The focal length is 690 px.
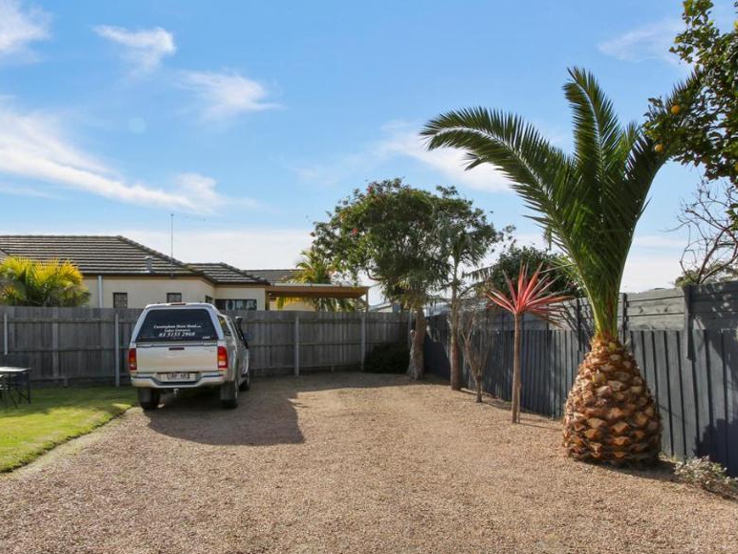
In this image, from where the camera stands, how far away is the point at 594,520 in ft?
20.0

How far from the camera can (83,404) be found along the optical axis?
12609 millimetres

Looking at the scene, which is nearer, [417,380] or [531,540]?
[531,540]

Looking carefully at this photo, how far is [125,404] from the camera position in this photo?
13033mm

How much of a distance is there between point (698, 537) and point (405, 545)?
232 centimetres

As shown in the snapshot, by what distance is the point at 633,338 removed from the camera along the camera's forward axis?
9.35 metres

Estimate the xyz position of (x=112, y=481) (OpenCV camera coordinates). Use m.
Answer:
(-2.70, 2.15, 7.06)

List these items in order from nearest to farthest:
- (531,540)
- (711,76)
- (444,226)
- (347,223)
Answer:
(531,540) < (711,76) < (444,226) < (347,223)

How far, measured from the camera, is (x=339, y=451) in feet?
29.5

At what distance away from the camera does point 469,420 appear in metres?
11.7

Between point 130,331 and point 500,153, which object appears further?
point 130,331

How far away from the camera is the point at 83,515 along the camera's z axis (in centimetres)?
588

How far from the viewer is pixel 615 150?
8.36 m

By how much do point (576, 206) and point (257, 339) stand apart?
41.8ft

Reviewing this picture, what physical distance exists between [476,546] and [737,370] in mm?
3686

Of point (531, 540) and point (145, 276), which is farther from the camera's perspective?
point (145, 276)

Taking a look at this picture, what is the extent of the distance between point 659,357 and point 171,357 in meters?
7.60

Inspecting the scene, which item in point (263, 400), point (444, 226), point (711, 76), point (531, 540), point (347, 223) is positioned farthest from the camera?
point (347, 223)

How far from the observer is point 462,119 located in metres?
8.73

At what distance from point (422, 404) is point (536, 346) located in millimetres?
2583

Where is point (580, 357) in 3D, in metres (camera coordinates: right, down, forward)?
(3.17, 1.22, 10.87)

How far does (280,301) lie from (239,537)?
101ft

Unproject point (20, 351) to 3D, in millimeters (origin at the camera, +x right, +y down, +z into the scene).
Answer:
(-7967, 1705, 15191)
